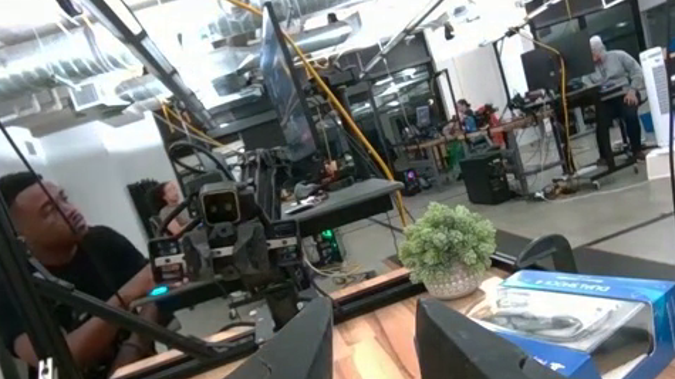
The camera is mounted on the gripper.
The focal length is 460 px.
Question: hmm, the blue box at column 584, row 315... left of my hand or right?
(1) right (2) left
Answer: (1) right

Question: How far forward of the tool tip is the blue box at column 584, row 315, along the tool axis?
(1) 269 millimeters (2) 517 millimeters (3) 140 millimeters
Answer: (1) 269 millimeters

Question: What is the vertical displacement of the blue box at column 584, row 315 from the gripper axis in the tool frame?
(1) down: 159 millimeters (2) up: 159 millimeters
Answer: (1) down: 159 millimeters

